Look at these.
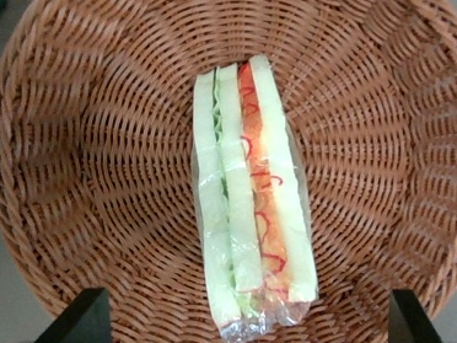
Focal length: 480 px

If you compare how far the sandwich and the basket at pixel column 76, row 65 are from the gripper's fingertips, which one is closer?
sandwich
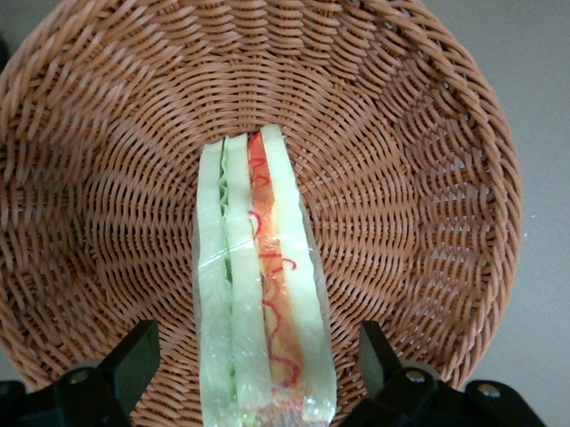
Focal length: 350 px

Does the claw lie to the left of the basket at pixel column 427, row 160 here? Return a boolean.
True
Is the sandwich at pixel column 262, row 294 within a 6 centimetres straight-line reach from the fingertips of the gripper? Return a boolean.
True
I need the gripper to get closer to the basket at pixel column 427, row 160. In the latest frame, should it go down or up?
up
